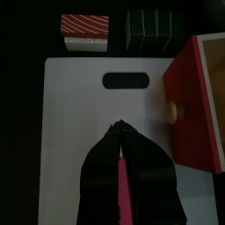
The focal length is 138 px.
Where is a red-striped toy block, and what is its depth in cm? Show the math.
Pixel: (86, 26)
Opposite edges: (61, 32), (108, 34)
Size in pixels = √((108 − 61)² + (34 − 32)²) = 47 px
Actual size ≈ 7.2 cm
Depth = focal length × actual size / size in pixels = 138 × 7.2 / 47 = 21.1 cm
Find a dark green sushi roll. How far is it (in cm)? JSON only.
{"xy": [149, 26], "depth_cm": 21.5}
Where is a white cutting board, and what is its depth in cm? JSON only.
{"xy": [79, 114], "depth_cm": 22.1}
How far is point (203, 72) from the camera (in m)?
0.150
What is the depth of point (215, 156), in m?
0.137
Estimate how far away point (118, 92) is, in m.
0.231
